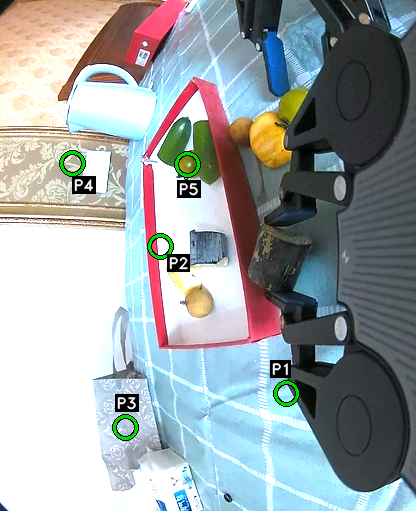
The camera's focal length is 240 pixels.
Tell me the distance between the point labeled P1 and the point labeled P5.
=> ~25.3 centimetres
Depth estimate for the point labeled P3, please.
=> ~37.8 centimetres
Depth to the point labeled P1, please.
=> ~16.0 centimetres
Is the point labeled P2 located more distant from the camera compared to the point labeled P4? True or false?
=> False
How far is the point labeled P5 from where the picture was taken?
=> ~26.1 centimetres
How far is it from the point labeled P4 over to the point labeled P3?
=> ~80.5 centimetres
